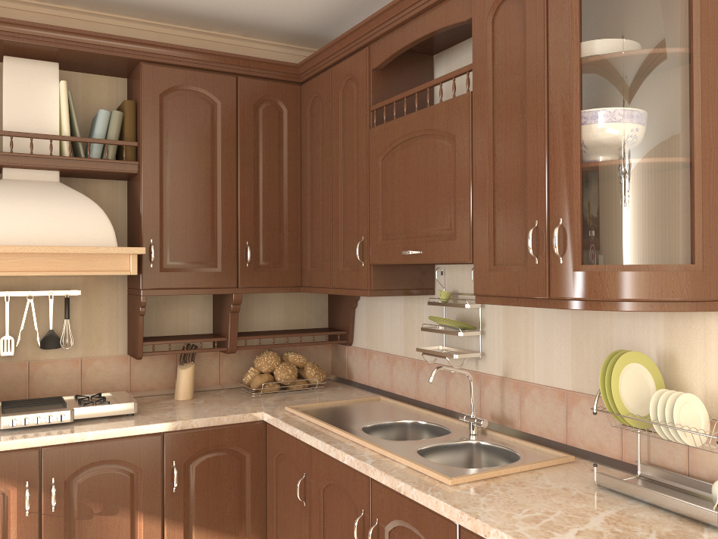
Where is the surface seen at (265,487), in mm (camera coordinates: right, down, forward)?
(-366, 850, 2631)

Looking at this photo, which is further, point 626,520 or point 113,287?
point 113,287

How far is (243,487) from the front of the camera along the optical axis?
2597 millimetres

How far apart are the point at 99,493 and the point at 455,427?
1259 millimetres

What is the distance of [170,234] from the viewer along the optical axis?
2.75 metres

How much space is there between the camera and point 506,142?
6.13 feet

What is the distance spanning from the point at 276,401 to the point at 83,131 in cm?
142

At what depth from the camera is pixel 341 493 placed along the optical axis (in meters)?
2.09

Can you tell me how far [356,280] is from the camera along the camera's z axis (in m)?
2.59

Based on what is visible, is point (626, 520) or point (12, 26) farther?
point (12, 26)

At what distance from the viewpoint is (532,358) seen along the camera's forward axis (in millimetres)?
2198

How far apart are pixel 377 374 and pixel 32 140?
173 cm

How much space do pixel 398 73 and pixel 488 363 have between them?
3.75 ft

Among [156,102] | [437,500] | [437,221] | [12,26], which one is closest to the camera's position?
[437,500]

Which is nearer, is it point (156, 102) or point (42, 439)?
point (42, 439)

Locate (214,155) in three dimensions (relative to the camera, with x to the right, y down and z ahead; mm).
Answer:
(-614, -484, 2848)

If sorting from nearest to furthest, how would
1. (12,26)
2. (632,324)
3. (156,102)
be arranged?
(632,324), (12,26), (156,102)

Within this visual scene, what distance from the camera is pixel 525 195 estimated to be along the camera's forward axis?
1.79 m

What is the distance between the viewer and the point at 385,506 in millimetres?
1851

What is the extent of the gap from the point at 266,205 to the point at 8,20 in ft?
3.91

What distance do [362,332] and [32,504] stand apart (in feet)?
5.02

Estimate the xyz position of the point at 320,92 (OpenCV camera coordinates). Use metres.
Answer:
(-0.16, -0.76, 2.86)

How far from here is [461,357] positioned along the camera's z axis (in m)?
2.35
